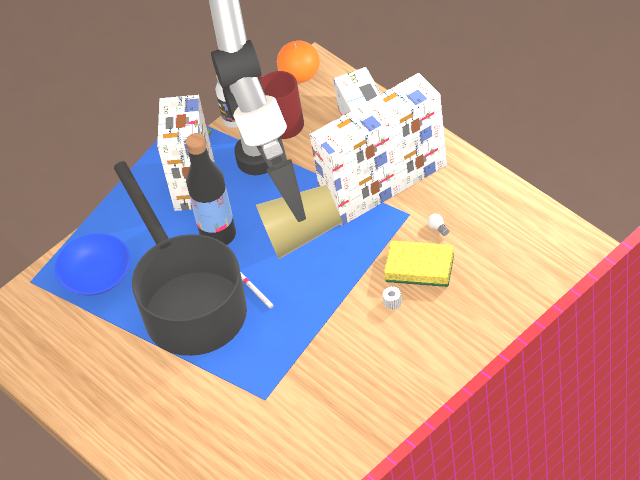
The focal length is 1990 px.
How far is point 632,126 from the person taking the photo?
13.996 ft

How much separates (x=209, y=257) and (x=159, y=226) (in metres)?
0.09

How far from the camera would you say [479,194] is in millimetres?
3256

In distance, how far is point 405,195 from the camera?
10.737 feet

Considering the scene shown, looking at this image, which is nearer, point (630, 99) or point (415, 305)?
point (415, 305)

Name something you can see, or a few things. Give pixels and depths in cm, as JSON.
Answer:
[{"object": "sponge", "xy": [419, 263], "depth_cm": 314.7}, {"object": "pot", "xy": [185, 285], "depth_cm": 320.0}]

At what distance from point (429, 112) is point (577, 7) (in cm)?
142.3

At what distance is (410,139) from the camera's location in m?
3.20

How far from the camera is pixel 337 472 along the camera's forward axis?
116.26 inches

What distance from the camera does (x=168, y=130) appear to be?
3.20 m

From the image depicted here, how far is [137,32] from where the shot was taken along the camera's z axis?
4617 millimetres

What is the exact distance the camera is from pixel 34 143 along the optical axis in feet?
14.55

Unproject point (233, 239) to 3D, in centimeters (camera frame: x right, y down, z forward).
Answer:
(-14.1, -0.1, 325.4)

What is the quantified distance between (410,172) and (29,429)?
3.654 feet

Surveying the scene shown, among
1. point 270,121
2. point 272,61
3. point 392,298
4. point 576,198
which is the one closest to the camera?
point 270,121

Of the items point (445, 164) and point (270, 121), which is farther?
point (445, 164)

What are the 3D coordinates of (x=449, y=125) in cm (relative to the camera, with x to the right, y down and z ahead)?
(28.1, -24.9, 432.7)

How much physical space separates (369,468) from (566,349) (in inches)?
13.90
